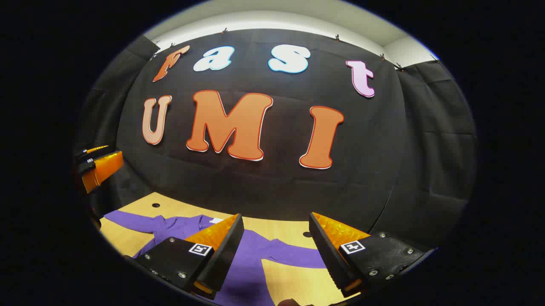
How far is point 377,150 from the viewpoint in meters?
0.56

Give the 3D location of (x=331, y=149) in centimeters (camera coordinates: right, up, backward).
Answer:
(24.5, 3.3, -55.1)

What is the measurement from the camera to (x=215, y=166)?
1.854 ft

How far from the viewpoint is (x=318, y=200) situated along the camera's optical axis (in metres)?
0.63

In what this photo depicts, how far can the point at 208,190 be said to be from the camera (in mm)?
606

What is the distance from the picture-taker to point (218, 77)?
463mm

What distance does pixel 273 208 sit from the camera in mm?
642

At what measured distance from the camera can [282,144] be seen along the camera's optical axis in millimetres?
541

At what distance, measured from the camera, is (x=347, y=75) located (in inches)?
18.26

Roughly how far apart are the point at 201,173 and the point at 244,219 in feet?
1.12

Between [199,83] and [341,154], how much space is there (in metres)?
0.75

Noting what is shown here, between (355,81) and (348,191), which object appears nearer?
(355,81)

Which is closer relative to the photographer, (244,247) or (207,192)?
(244,247)

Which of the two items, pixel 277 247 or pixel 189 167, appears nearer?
pixel 277 247

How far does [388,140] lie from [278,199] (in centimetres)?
68.7

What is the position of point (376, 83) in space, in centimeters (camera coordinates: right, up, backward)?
(54.7, 44.3, -46.6)

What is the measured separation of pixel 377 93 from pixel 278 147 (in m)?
0.61
